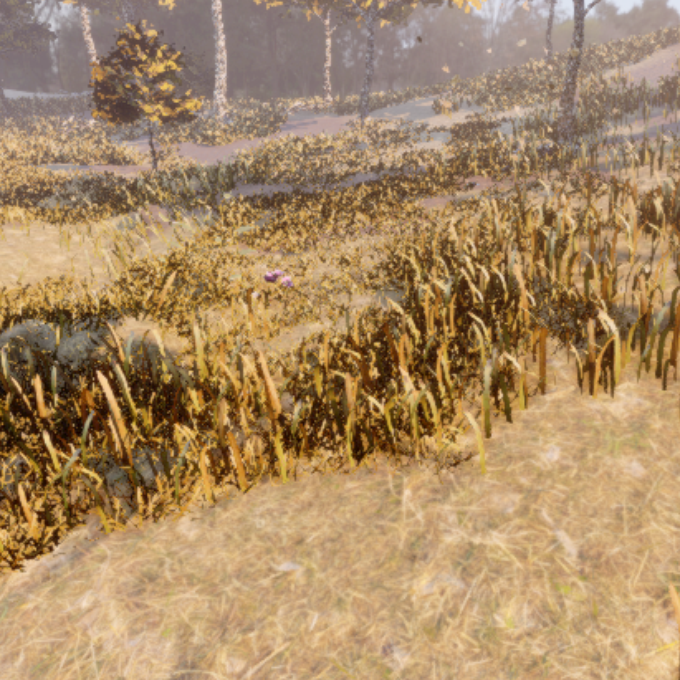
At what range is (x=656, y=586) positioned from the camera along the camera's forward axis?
4449 millimetres

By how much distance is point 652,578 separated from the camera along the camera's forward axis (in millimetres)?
4522

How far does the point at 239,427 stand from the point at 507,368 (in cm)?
407

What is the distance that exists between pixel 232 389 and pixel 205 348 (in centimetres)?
195

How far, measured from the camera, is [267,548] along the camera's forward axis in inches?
228

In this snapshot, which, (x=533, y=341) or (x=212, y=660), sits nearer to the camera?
(x=212, y=660)

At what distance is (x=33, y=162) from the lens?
118 feet

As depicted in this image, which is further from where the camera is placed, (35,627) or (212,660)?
(35,627)

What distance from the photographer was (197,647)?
4.87 meters

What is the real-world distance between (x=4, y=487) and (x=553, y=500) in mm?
6753

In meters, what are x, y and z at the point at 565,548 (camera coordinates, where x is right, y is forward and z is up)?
(2.21, 4.99, -2.04)

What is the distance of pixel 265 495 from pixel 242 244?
1186 centimetres

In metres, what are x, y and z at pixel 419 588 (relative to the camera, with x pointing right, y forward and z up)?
(0.77, 4.96, -2.35)

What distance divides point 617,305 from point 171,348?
830 centimetres

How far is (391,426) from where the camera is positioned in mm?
6737

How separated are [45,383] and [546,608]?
8.30 metres

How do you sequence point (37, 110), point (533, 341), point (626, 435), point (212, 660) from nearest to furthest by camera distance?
point (212, 660), point (626, 435), point (533, 341), point (37, 110)

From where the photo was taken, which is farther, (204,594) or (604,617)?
(204,594)

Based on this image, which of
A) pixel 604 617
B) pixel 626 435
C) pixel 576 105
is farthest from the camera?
pixel 576 105

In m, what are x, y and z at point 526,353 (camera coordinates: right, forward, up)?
(3.04, 8.31, -0.22)

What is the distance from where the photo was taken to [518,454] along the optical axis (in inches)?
248

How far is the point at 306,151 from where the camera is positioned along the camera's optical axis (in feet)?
107

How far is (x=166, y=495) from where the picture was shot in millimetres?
6340
